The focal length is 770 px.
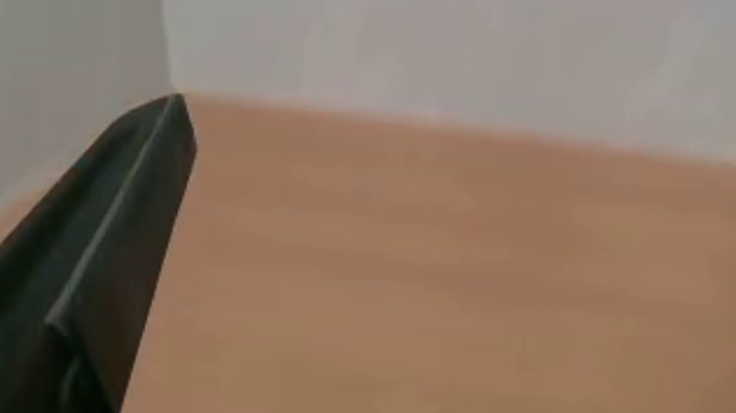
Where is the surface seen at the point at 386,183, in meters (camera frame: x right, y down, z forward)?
(0.022, -0.027, 0.839)

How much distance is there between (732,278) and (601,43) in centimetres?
31.6

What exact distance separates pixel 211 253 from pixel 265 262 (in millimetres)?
54

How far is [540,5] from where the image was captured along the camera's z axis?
2.802 feet

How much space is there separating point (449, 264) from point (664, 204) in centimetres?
27.9

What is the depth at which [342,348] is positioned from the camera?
60.2 cm

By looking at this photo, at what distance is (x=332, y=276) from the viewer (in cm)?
68.4

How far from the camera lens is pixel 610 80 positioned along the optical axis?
34.48 inches

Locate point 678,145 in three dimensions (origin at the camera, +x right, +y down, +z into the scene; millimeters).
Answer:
(380, -74, 894)

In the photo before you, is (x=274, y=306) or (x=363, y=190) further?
(x=363, y=190)

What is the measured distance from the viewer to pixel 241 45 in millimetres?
990

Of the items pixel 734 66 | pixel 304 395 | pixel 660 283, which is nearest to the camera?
pixel 304 395

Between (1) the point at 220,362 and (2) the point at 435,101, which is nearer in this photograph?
(1) the point at 220,362

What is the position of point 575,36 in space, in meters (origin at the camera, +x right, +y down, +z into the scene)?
(0.245, -0.201, 0.862)

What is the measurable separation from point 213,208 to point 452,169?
0.895ft

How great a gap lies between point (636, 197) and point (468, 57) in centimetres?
26.2

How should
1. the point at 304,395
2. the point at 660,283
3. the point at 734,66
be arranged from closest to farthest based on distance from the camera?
the point at 304,395, the point at 660,283, the point at 734,66

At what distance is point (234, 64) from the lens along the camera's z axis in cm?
100.7

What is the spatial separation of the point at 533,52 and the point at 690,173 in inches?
9.31

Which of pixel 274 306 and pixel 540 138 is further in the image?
pixel 540 138

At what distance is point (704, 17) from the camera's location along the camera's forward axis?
31.89 inches

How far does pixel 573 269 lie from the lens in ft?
2.298

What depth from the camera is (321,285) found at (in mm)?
670
